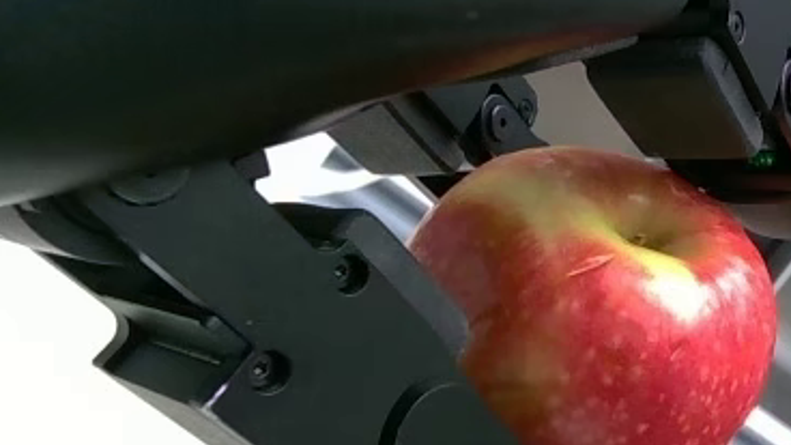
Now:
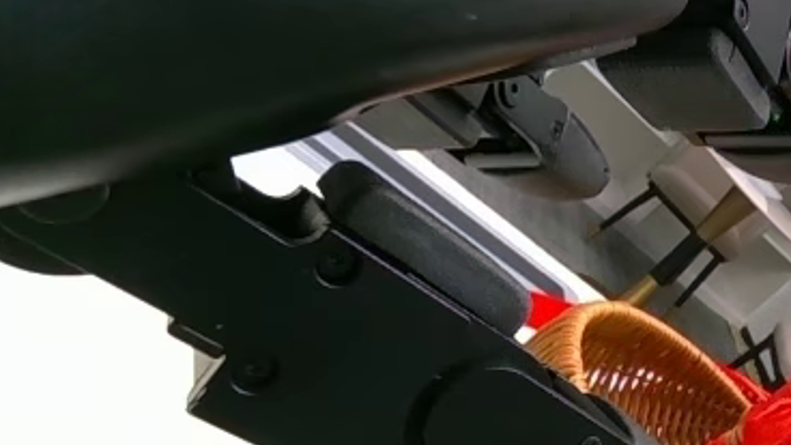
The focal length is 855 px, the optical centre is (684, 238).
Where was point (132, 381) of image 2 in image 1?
out of view
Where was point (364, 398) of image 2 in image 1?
on the gripper
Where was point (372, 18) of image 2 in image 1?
on the gripper
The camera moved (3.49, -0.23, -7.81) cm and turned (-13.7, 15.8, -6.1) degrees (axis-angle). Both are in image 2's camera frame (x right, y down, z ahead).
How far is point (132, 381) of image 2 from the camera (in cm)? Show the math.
In image 1: out of view, so can't triangulate
Estimated depth: about 27.8 cm
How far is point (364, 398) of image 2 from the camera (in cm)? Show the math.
In image 1: it moves with the camera, so can't triangulate
Estimated depth: about 8.8 cm
